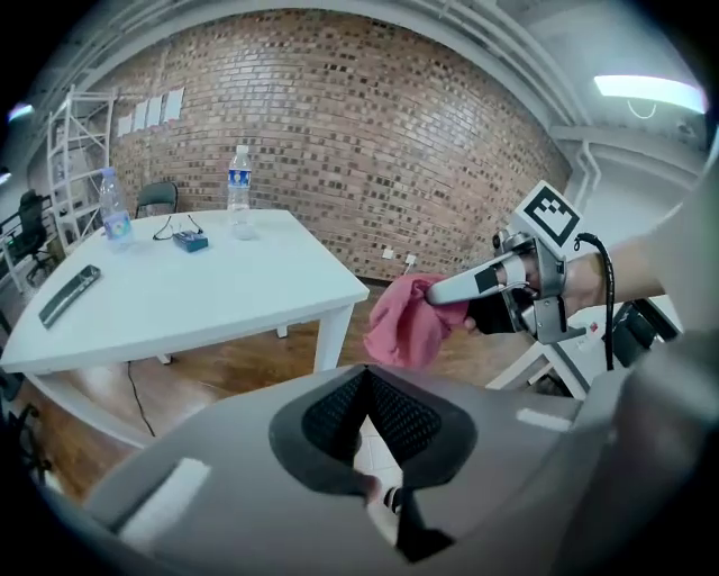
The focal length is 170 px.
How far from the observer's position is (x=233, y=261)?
0.961 feet

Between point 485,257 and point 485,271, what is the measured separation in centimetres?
214.7

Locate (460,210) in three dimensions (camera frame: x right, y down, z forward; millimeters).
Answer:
(942, -695, 1448)

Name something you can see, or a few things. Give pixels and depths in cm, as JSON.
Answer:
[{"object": "leg", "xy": [331, 339], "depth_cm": 40.7}, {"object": "cloth", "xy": [406, 325], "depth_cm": 20.0}]

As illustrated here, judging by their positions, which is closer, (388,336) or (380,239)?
(388,336)

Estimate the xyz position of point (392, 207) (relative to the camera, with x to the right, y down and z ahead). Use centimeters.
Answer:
(25.7, -65.0, 139.2)

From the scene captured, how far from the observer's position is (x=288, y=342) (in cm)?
100.3

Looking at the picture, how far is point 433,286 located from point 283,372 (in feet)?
3.193

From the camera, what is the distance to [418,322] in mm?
192

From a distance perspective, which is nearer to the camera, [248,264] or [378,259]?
[248,264]

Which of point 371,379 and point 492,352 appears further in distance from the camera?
point 492,352

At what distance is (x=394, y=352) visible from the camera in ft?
0.657

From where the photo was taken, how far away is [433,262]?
175.1 centimetres

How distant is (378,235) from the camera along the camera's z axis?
1.524m

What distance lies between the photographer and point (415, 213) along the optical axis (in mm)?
1434

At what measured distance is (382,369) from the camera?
99mm

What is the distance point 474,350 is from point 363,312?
1.104m

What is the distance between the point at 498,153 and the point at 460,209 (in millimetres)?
711
